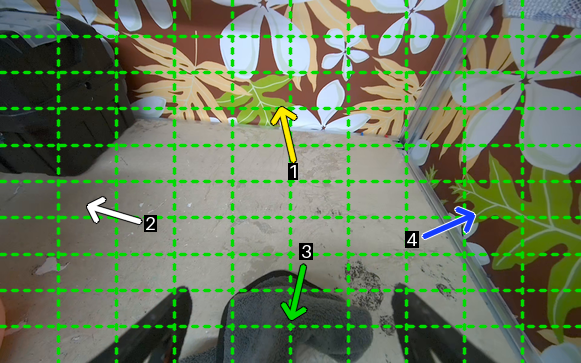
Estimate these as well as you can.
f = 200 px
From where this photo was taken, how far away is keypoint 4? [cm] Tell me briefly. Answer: Relative to the camera, keypoint 4 sits at a depth of 36.7 cm.
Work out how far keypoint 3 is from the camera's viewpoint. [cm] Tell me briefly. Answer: From the lens, keypoint 3 is about 16.0 cm away.
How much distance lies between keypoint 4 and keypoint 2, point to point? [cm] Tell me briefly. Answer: Between keypoint 4 and keypoint 2, the distance is 63.5 cm.
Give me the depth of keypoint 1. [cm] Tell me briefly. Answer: Keypoint 1 has a depth from the camera of 50.5 cm.
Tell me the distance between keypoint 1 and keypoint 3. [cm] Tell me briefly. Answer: The segment joining keypoint 1 and keypoint 3 has a length of 43.6 cm.
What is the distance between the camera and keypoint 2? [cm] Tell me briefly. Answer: From the lens, keypoint 2 is about 30.6 cm away.
